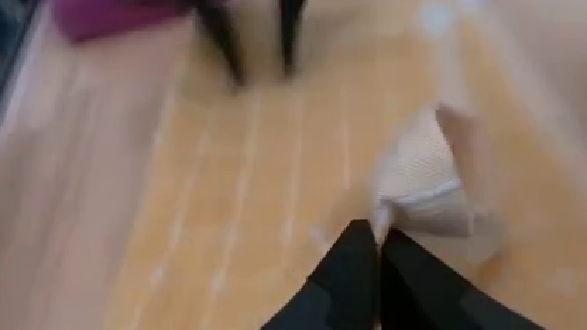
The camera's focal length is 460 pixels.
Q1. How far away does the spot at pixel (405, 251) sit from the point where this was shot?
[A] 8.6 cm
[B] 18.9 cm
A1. A

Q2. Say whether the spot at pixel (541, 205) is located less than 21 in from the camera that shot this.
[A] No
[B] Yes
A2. B

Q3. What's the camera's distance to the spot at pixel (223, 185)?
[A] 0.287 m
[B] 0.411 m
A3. A

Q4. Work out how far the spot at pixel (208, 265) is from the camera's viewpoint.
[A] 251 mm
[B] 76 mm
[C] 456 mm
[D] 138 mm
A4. A

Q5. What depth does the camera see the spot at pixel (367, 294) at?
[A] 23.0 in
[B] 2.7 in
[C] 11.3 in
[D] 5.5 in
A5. B

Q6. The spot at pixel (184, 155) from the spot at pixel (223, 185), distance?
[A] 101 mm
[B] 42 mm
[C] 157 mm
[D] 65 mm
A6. B

